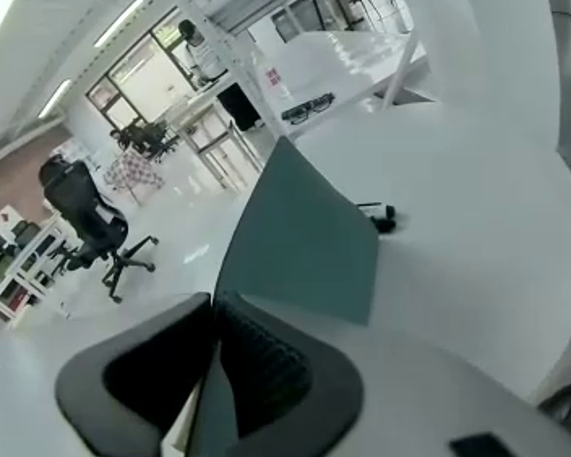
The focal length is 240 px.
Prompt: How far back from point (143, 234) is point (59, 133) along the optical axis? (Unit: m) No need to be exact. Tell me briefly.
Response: It's 1.1 m deeper.

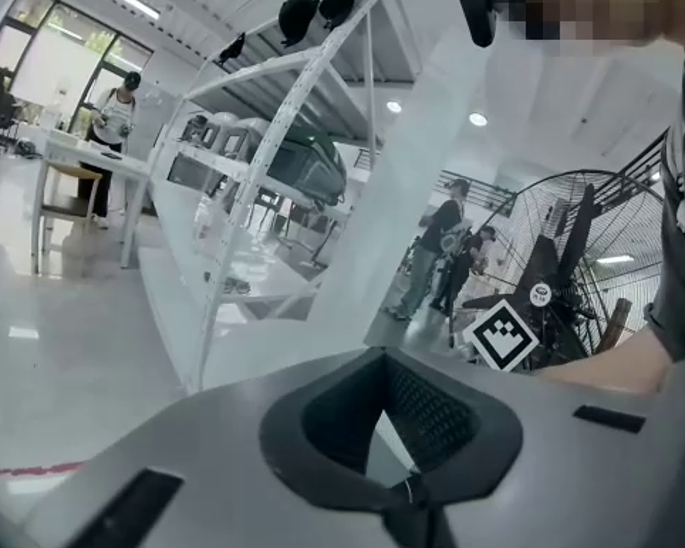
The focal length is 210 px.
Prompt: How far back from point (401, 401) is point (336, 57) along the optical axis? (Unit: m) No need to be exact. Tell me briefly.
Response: It's 0.8 m deeper.

